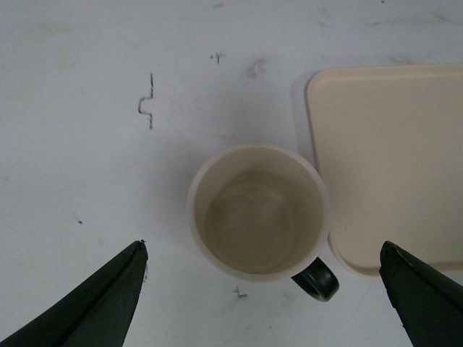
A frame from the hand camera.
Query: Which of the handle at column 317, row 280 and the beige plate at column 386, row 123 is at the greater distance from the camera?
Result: the beige plate
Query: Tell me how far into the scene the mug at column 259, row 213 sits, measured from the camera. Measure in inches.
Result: 10.9 inches
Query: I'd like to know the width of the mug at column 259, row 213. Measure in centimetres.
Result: 9.6 centimetres
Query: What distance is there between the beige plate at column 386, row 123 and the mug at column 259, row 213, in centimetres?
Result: 17.4 centimetres
